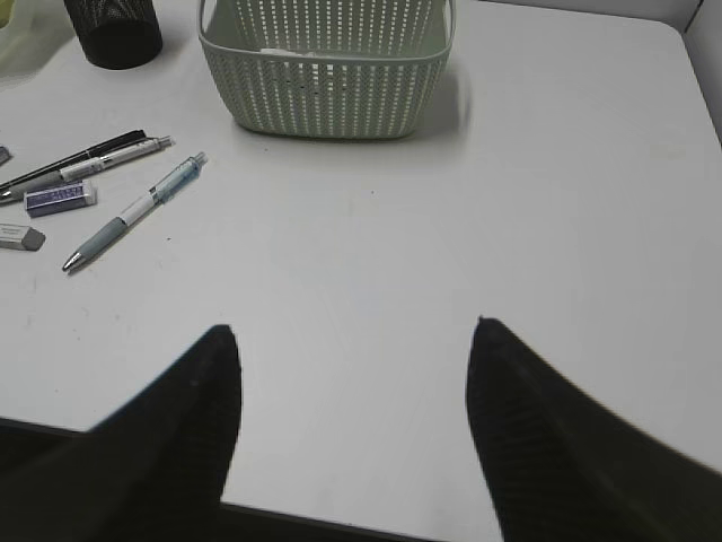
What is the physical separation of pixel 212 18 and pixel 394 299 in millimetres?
284

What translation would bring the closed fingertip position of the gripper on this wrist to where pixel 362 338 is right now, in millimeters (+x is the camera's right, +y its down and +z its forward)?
(1, 34, 256)

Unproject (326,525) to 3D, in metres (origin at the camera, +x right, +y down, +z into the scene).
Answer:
(-0.021, 0.153, 0.312)

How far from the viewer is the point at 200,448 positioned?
92mm

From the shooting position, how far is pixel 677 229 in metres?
0.445

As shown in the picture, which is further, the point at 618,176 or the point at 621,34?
the point at 621,34

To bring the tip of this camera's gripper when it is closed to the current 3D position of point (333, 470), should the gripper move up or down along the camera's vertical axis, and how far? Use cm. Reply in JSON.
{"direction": "down", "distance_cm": 10.3}

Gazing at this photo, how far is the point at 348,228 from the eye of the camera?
436mm

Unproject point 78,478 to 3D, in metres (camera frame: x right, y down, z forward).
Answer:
(-0.034, 0.027, 0.066)

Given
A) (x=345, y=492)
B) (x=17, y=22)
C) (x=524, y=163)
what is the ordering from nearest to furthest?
(x=345, y=492)
(x=524, y=163)
(x=17, y=22)

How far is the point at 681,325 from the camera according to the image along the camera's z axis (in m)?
0.392

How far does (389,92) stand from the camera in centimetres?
44.5

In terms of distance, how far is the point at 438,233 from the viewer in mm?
436

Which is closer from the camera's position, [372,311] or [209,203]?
[372,311]

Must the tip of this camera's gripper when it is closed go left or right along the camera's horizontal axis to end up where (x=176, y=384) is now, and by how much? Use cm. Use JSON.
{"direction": "left", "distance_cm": 2.9}

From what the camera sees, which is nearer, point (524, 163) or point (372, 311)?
point (372, 311)

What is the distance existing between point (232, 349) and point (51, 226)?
1.263 feet

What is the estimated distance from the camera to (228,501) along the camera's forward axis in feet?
1.032

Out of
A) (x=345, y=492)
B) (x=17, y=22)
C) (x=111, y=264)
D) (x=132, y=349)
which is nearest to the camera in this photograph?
(x=345, y=492)

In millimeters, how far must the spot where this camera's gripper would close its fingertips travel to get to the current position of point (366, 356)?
252

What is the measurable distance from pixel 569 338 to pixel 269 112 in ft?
0.972

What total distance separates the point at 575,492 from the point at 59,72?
0.606 meters

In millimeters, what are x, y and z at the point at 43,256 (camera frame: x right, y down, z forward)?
(-235, 5, 411)

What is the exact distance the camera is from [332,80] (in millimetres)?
434

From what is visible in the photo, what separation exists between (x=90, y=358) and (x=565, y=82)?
490 millimetres

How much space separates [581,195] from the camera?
0.465m

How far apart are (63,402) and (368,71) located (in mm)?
310
